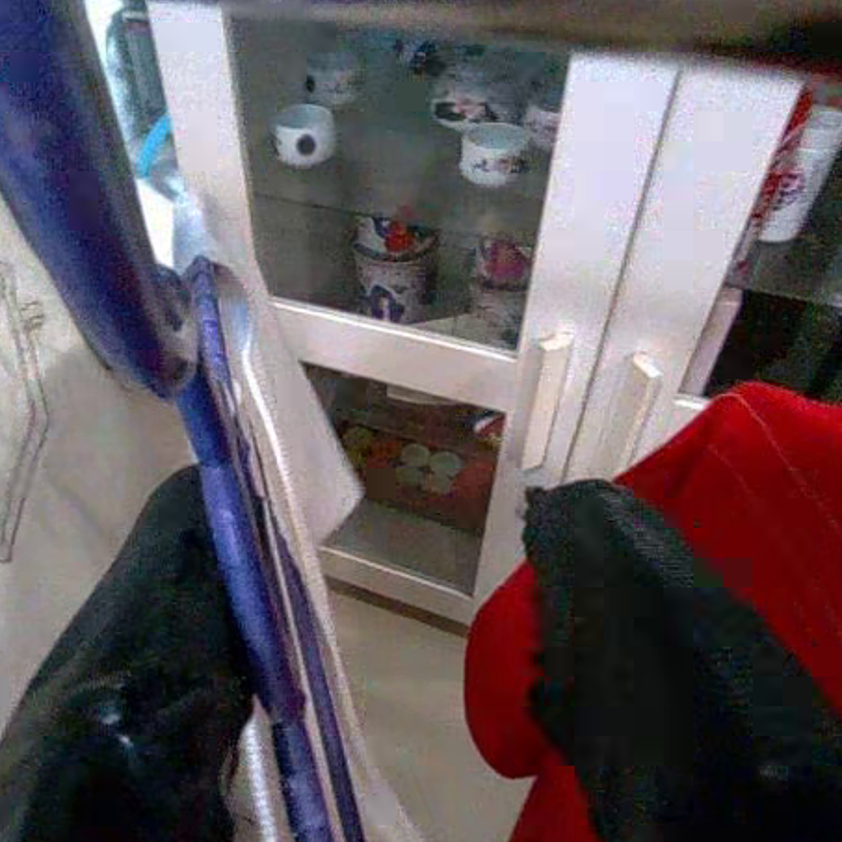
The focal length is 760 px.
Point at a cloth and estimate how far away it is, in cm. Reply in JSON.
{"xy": [99, 725], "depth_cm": 6.1}
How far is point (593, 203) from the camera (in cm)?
50.8
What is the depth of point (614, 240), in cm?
51.9
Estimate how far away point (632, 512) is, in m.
0.085
